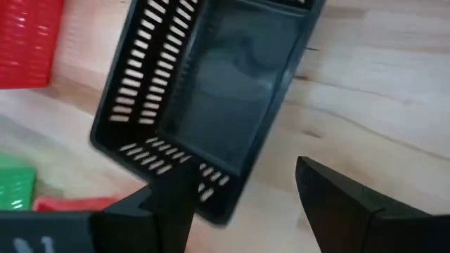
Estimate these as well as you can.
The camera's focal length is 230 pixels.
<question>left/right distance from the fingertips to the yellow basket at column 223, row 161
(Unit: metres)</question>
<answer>I can't see the yellow basket here.</answer>
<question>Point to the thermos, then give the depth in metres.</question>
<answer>The camera can't see the thermos from here.</answer>
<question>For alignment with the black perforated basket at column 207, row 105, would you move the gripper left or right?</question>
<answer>Measured against the claw, the black perforated basket at column 207, row 105 lies left.</answer>
